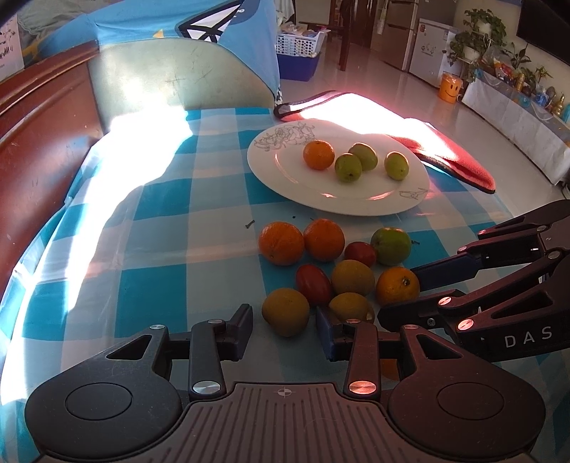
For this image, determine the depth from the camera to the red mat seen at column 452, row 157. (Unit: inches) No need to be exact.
12 inches.
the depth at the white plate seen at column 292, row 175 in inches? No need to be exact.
10 inches.
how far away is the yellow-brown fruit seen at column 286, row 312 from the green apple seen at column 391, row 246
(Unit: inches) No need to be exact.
4 inches.
